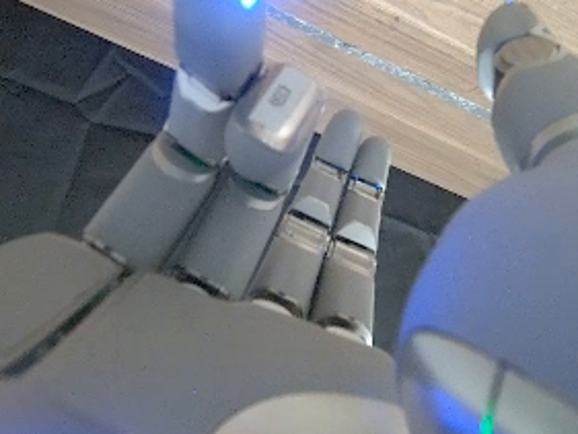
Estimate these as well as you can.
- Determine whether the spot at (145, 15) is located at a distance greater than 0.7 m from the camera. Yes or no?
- No
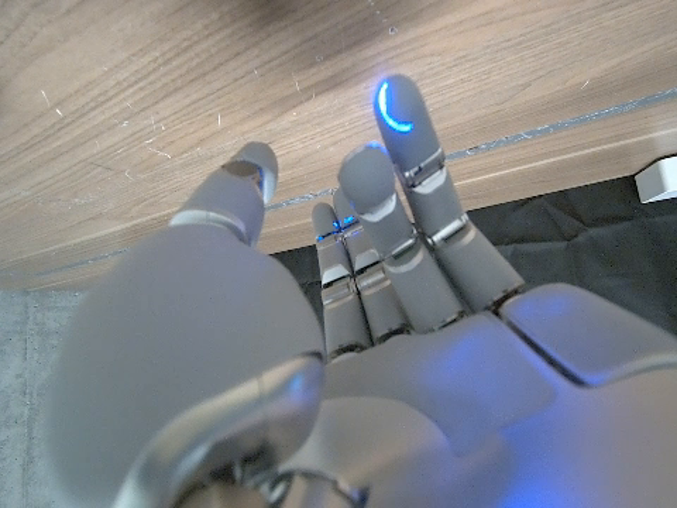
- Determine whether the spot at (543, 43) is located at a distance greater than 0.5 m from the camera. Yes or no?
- No
